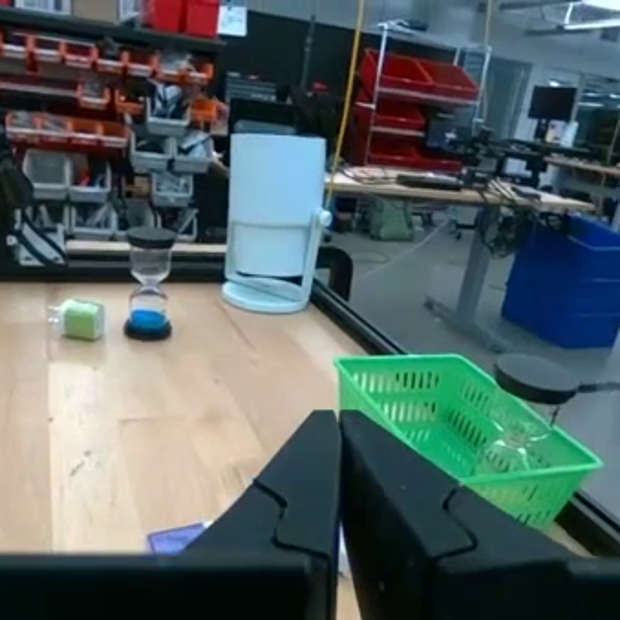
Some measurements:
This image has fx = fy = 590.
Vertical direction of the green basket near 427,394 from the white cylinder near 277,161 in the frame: down
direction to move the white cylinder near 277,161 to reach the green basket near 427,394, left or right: right
